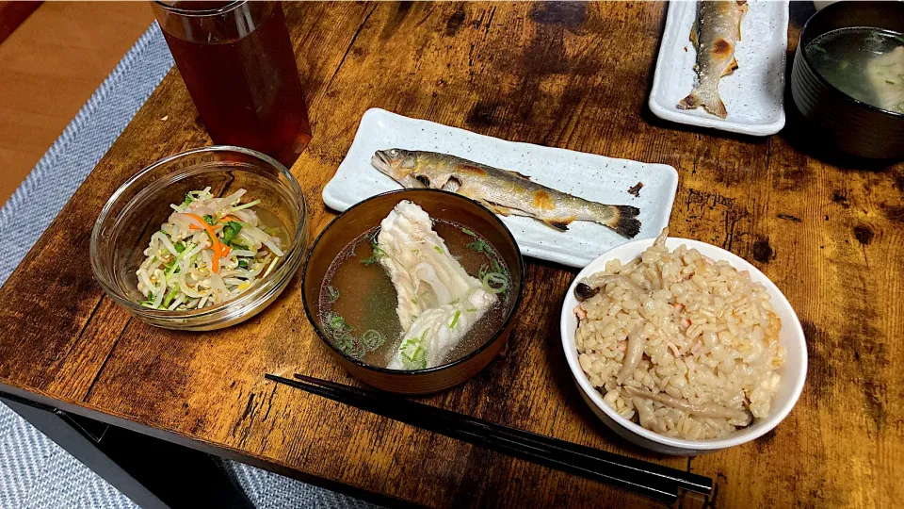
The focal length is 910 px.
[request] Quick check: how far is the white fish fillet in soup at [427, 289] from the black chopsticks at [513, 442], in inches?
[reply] 3.8 in
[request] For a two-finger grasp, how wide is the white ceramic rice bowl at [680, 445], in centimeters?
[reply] 11.6 cm
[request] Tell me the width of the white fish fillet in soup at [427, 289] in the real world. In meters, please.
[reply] 0.044 m
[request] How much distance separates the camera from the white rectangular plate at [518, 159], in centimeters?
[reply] 57.4 cm
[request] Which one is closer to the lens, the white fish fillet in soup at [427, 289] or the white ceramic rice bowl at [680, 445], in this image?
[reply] the white ceramic rice bowl
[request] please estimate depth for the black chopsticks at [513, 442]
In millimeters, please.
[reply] 439 mm
